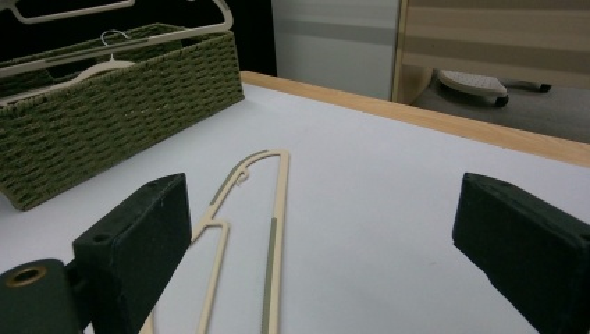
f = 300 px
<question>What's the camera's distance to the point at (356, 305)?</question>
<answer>0.237 m</answer>
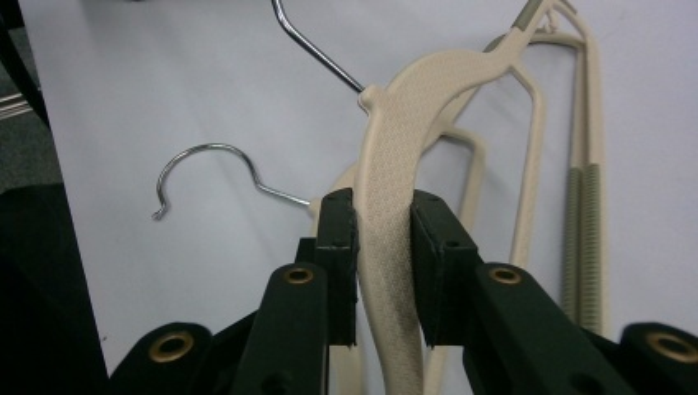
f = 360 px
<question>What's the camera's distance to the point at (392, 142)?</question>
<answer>0.087 m</answer>
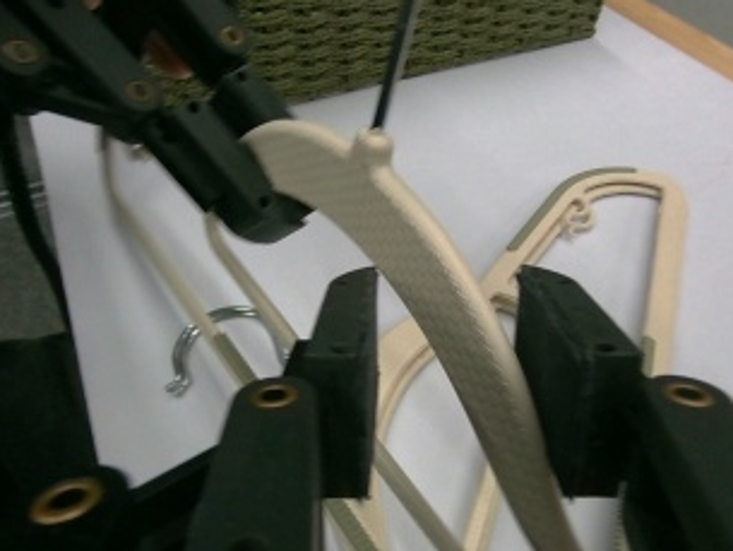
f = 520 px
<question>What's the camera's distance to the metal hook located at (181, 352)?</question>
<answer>0.242 m</answer>
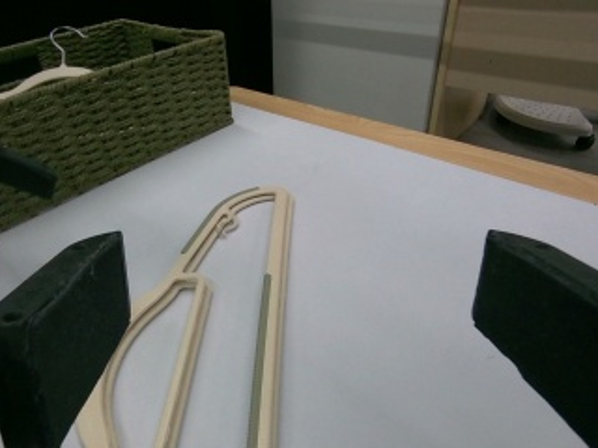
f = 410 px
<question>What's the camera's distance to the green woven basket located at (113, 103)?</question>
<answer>0.425 m</answer>
